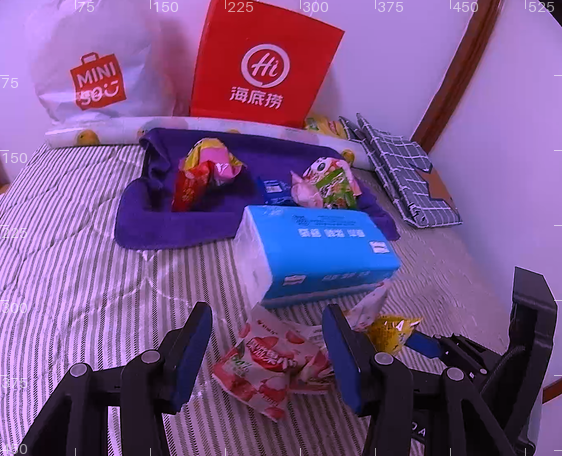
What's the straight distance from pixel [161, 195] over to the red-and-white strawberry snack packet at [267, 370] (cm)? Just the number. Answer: 22.7
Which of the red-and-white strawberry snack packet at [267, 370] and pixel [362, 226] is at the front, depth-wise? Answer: red-and-white strawberry snack packet at [267, 370]
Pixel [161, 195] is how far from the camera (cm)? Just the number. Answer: 27.8
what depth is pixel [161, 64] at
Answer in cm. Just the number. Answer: 32.0
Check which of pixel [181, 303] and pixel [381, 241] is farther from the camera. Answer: pixel [381, 241]
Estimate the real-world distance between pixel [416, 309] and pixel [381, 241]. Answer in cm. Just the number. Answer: 11.6
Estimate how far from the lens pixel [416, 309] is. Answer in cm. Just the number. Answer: 28.8
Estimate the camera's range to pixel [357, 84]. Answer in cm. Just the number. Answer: 55.8
